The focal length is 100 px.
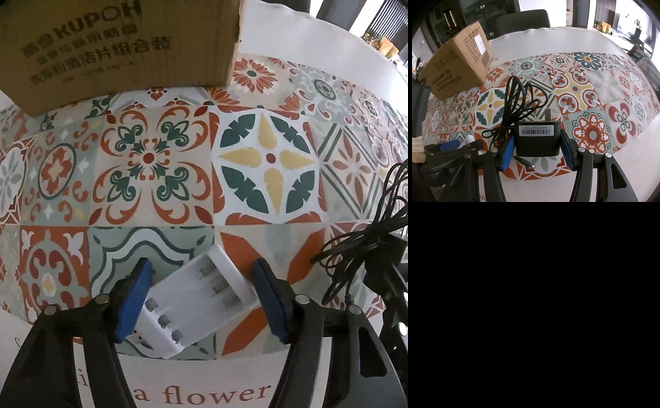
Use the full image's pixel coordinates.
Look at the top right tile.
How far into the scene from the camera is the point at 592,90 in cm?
18.2

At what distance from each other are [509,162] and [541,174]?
76 millimetres

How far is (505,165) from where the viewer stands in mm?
67

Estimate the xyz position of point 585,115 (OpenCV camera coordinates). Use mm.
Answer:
(88, 16, 159)

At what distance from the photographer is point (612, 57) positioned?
0.791 feet

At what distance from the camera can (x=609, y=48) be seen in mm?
274

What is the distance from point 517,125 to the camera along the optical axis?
0.099 meters

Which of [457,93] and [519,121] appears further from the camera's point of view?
[457,93]

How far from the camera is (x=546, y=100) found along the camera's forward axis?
0.172m

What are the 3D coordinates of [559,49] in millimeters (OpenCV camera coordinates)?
(69, -182, 261)

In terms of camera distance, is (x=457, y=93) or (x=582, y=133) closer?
(x=582, y=133)

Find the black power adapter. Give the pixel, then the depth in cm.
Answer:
(537, 138), 9.8 cm

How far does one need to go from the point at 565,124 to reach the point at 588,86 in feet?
0.336

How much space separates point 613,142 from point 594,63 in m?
0.216

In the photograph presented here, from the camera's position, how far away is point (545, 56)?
245 millimetres

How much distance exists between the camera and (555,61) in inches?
9.12

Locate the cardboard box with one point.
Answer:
(457,62)

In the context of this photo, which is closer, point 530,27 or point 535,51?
point 535,51

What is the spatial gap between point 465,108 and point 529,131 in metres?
0.199
